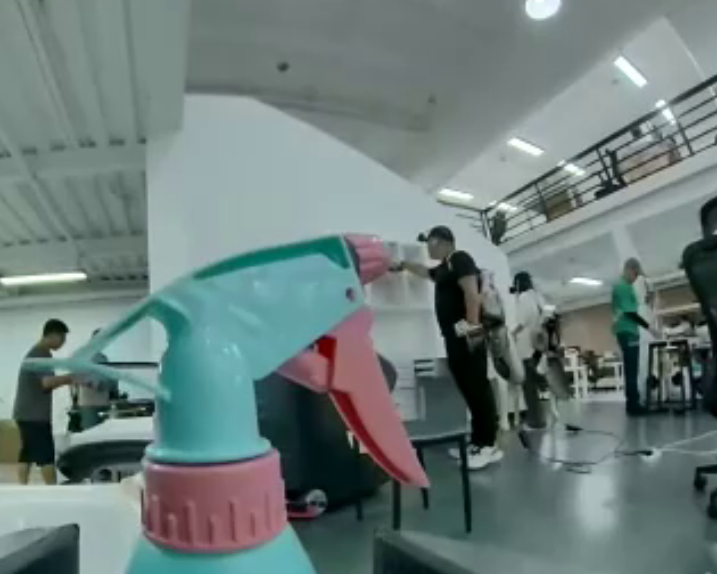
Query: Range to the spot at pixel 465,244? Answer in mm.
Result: The depth is 4073 mm.
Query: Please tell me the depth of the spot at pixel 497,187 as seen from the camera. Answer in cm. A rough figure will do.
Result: Approximately 701 cm.
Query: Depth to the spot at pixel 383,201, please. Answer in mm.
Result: Maybe 3558 mm.
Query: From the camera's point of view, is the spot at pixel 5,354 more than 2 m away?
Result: Yes
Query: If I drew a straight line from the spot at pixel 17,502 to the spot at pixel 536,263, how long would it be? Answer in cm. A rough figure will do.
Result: The distance is about 661 cm.
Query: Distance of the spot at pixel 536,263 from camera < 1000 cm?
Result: Yes
